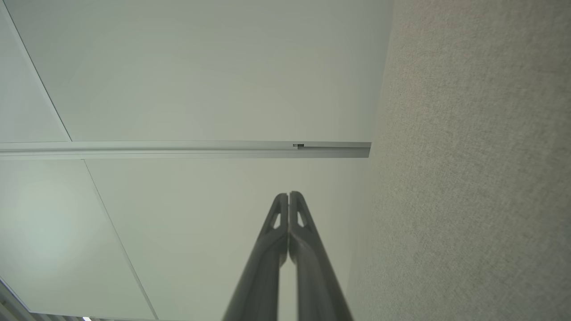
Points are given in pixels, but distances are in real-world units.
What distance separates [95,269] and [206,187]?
2.400 feet

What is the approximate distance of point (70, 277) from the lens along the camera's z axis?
1002mm

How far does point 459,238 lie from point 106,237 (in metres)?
1.17

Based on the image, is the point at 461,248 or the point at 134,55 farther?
the point at 134,55

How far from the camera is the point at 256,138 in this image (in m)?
0.70

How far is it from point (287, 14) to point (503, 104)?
0.58 metres

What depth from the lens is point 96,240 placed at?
0.92 metres

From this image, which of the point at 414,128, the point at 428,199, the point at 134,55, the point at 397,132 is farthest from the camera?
the point at 134,55

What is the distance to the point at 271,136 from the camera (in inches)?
27.58

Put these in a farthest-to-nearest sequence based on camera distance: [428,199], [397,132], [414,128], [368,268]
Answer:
[368,268] > [397,132] > [414,128] > [428,199]

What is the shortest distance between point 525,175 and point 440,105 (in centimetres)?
9.9

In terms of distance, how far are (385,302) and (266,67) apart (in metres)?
0.60

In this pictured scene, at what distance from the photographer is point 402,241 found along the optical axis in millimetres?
259

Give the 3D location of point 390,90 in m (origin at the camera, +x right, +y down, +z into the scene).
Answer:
(0.150, -0.127, 0.312)

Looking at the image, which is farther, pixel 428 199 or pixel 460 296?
pixel 428 199

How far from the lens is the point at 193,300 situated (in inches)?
42.01

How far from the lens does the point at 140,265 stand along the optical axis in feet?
3.18

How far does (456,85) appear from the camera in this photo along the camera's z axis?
0.591 feet

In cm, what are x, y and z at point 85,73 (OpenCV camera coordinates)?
(-58.5, -31.0, 62.4)

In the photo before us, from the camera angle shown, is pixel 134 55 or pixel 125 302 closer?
pixel 134 55

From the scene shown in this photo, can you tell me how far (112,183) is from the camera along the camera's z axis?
0.79m

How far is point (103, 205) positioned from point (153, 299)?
0.55 m

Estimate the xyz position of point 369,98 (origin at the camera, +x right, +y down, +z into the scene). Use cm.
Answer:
(24.8, -23.7, 64.7)
